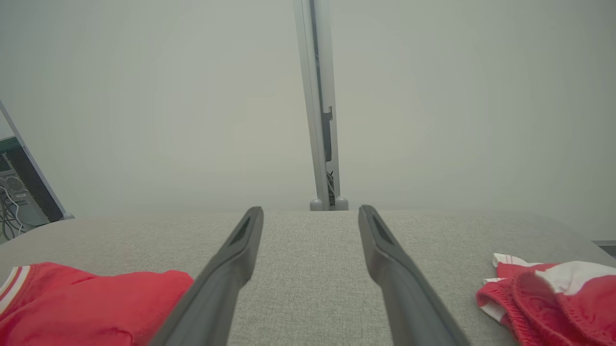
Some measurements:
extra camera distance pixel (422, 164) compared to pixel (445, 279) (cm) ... 38.4
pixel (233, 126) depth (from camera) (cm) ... 66.6
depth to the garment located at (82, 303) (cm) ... 22.9
